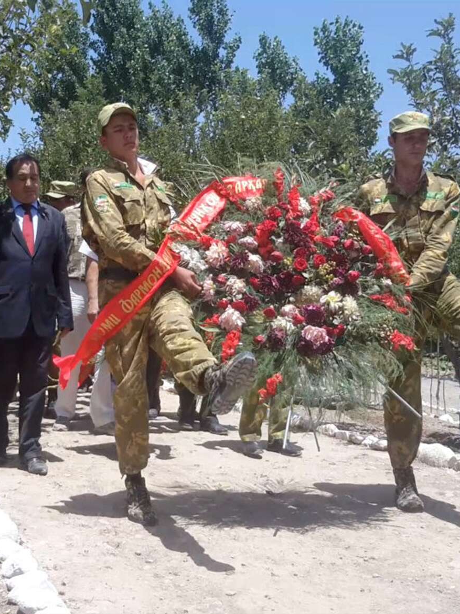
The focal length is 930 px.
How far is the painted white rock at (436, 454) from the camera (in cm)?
766.8
